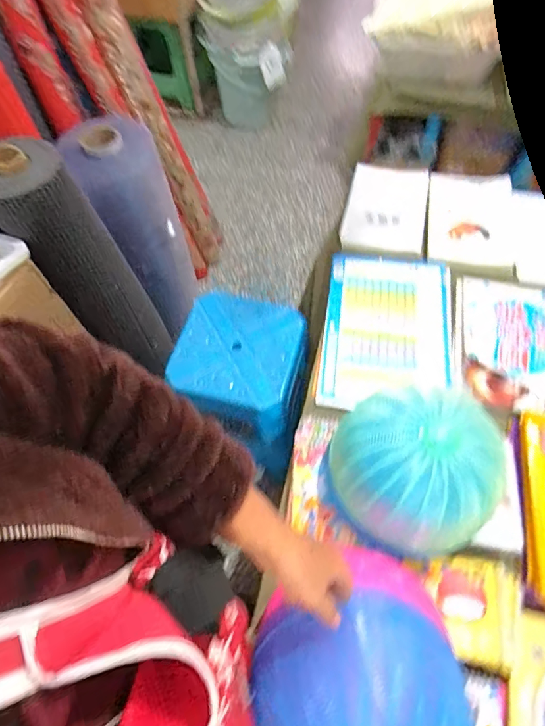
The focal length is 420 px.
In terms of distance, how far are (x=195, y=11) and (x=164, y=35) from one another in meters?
0.251

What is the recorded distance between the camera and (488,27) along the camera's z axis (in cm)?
132.3

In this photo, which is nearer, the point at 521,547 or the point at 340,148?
the point at 521,547

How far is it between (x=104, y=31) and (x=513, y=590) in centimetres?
144.9

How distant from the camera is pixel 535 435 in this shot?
725mm

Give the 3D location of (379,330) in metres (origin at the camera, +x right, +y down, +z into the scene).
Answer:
(0.223, -0.068, 0.870)

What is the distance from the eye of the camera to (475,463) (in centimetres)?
57.0

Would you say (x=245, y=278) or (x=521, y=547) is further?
(x=245, y=278)

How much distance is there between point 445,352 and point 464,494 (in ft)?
1.156

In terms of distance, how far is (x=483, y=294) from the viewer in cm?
90.7

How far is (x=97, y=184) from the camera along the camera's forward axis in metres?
0.824

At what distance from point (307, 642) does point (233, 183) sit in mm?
1816

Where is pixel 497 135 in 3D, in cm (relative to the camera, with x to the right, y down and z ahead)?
(85.6, -86.6, 158.4)

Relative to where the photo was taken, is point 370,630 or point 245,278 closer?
point 370,630

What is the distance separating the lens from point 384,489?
55.8 cm

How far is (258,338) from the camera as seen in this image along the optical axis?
3.356 feet

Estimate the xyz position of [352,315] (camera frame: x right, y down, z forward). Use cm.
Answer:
(17.0, -10.0, 88.9)

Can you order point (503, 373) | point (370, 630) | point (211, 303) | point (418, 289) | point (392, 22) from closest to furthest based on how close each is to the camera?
1. point (370, 630)
2. point (503, 373)
3. point (418, 289)
4. point (211, 303)
5. point (392, 22)

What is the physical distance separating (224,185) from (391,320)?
4.320 feet

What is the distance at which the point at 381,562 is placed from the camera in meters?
0.604

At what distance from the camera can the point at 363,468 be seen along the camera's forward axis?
1.921ft

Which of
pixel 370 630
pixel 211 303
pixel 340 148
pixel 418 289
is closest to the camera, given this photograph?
pixel 370 630

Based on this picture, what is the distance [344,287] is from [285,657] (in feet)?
2.272
